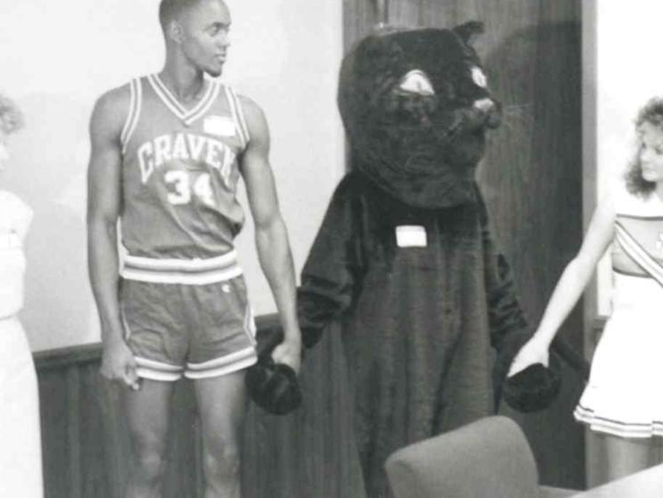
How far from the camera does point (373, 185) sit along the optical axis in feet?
13.2

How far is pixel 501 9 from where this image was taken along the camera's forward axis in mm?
5585

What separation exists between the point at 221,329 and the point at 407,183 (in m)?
0.64

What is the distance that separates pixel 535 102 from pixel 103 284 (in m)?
2.51

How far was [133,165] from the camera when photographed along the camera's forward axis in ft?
12.0

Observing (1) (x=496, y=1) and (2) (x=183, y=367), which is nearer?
(2) (x=183, y=367)

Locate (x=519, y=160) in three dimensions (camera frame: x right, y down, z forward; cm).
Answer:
(69, -33, 566)

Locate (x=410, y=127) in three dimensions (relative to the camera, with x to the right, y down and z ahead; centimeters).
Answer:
(20, -31, 395)

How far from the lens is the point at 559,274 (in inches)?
229

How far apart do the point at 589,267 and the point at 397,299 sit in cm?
56

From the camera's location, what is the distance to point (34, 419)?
11.9ft

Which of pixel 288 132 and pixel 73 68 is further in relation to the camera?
pixel 288 132

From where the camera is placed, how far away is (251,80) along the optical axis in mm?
4866

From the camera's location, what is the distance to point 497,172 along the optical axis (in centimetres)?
557

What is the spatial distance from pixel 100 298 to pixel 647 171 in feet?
4.77

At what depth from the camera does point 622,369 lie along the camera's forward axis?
4031mm

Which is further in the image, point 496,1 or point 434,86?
point 496,1

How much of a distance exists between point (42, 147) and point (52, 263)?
314mm

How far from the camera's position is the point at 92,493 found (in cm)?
432

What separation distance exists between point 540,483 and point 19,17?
2843mm

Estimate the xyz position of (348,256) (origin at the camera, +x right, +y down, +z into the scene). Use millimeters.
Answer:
(45, 19, 4004)
